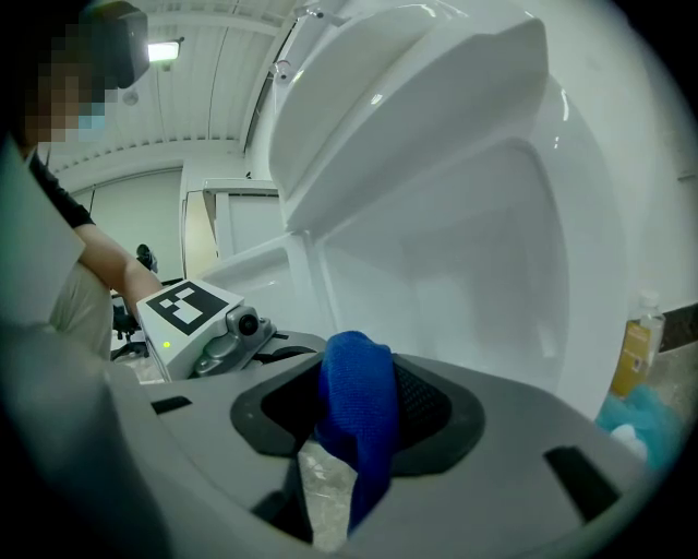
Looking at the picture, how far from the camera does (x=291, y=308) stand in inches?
11.10

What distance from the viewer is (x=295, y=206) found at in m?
0.169

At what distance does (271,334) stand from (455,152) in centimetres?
20.4

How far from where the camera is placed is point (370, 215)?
0.511 ft

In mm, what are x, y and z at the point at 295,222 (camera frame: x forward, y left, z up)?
(203, 73, 70)

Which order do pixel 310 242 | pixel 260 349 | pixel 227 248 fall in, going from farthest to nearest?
pixel 227 248 → pixel 310 242 → pixel 260 349

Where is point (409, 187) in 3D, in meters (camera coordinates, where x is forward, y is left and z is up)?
(0.115, -0.046, 0.069)

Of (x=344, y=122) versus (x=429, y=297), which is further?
(x=429, y=297)

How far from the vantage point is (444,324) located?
27.1cm

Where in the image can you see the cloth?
(360,420)

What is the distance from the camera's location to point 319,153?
0.114 meters

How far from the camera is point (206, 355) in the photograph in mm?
89

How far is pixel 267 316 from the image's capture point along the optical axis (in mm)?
298

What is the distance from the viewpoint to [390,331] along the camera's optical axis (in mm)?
284

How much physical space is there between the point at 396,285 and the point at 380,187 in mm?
198

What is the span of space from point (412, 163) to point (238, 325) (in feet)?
0.597

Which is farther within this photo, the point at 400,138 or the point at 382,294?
the point at 382,294

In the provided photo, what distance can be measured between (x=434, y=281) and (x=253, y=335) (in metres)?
0.280
